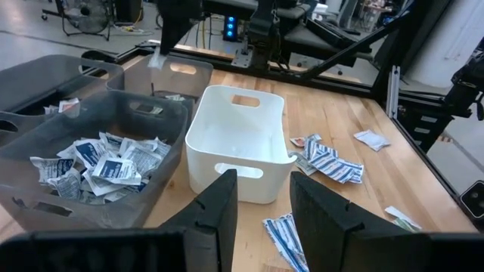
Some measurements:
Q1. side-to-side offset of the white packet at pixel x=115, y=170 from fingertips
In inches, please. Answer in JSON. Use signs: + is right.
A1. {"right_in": -6}

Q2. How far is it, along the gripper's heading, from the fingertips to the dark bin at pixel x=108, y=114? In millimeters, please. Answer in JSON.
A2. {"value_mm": 254}

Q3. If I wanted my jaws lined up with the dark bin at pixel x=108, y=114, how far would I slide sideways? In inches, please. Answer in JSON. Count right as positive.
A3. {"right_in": -8}

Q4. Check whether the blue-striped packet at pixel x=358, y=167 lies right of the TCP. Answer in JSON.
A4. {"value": true}

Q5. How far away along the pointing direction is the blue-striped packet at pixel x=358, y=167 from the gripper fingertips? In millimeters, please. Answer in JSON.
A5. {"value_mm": 234}

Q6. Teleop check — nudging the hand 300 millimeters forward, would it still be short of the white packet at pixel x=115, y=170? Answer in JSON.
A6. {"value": false}

